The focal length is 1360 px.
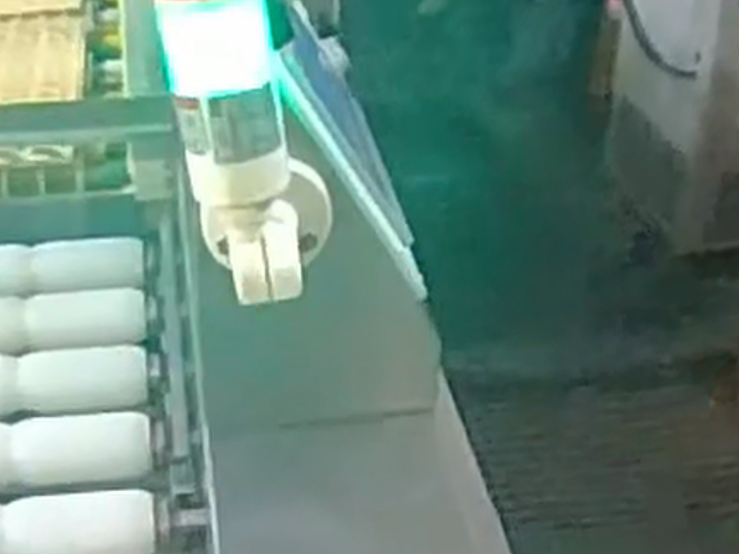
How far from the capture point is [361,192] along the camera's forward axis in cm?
78.5

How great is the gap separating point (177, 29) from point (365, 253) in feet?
0.715

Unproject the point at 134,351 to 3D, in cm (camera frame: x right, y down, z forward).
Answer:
(-16.8, 5.3, 96.3)

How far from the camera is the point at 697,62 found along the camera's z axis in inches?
95.96

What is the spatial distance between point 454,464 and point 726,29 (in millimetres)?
1781

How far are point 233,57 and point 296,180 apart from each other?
9.6 centimetres

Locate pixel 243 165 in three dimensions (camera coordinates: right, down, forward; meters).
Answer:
(-0.059, -0.053, 0.637)

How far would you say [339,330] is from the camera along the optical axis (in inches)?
31.10

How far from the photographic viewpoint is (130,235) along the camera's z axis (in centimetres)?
113.6

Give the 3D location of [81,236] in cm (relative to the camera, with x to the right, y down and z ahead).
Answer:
(-23.7, -3.3, 110.6)

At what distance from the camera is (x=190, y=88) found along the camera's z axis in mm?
621

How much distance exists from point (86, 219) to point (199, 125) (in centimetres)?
52.7

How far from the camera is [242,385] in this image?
2.596ft

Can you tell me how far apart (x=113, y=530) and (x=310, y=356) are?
0.154 metres

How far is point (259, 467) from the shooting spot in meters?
0.776

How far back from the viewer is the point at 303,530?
2.421ft

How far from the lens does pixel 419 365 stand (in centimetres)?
78.6

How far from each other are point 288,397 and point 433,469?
0.095 metres
